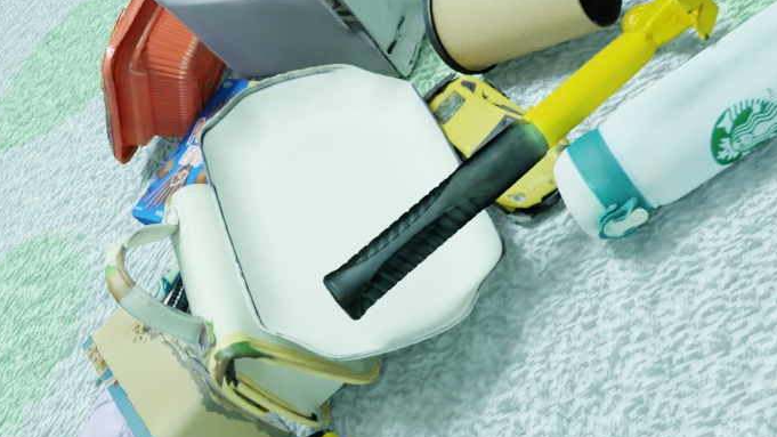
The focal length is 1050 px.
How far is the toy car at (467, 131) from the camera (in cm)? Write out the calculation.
Opposite edges: (451, 75), (548, 210)
True size: about 11.6 cm
Size in the image = sqrt((548 - 451)^2 + (210 - 75)^2) = 166 px
Distance = focal length * true size / size in the image = 1050 * 11.6 / 166 = 73.4 cm
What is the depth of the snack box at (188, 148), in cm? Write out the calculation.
Opposite edges: (249, 80), (143, 224)
True size: about 16.1 cm
Size in the image = sqrt((249 - 143)^2 + (224 - 80)^2) = 179 px
Distance = focal length * true size / size in the image = 1050 * 16.1 / 179 = 94.4 cm
